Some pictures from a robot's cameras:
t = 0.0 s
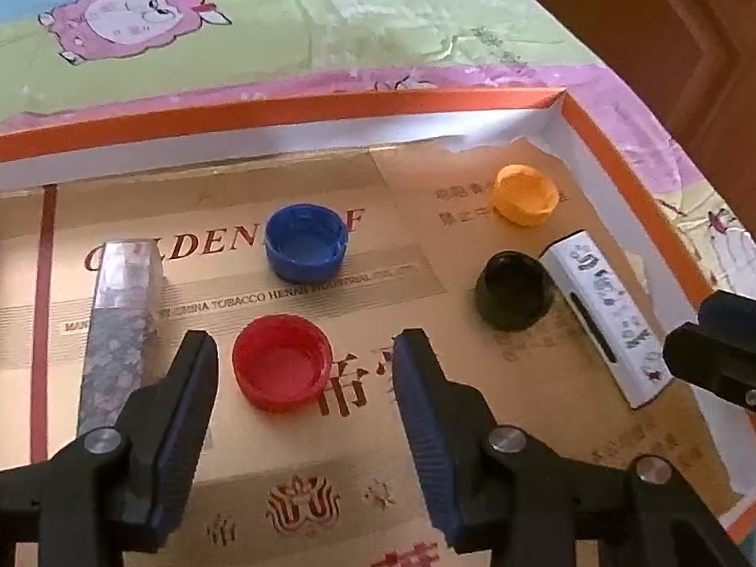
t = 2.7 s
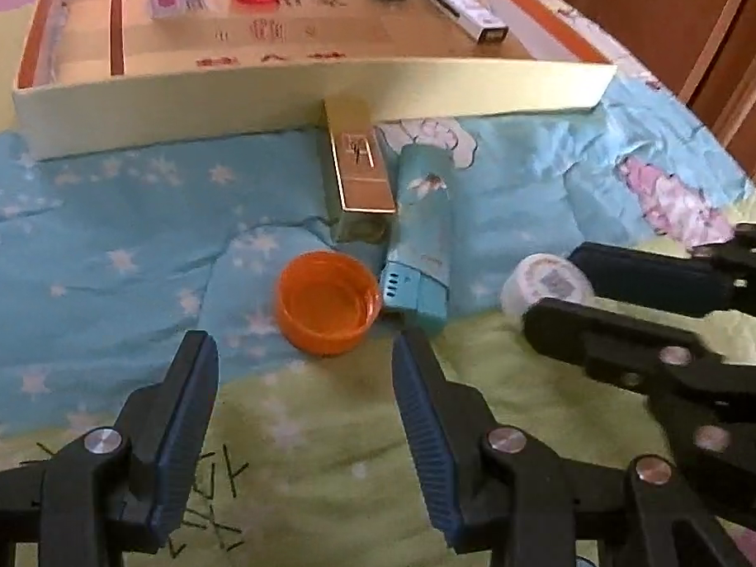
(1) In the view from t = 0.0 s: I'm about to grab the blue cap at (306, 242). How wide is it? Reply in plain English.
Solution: Something like 0.030 m.
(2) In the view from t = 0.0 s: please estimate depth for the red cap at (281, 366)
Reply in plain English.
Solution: Approximately 0.154 m.
